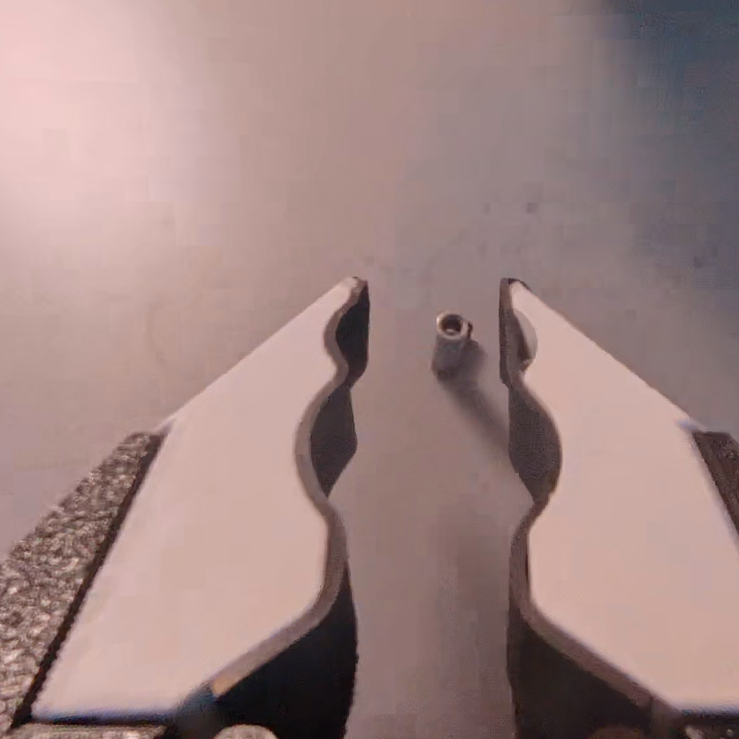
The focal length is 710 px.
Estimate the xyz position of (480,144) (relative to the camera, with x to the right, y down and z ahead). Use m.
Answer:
(0.037, -0.071, 0.223)

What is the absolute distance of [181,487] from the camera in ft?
0.29

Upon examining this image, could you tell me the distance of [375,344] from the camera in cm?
19.3

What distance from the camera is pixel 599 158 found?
0.22 metres

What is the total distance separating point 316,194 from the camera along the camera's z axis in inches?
8.47

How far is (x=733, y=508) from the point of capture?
0.08 meters

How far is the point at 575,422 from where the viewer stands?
9.6 cm

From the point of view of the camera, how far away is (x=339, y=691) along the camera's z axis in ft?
0.25

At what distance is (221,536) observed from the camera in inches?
3.26

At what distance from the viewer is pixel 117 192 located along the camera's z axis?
0.21 metres
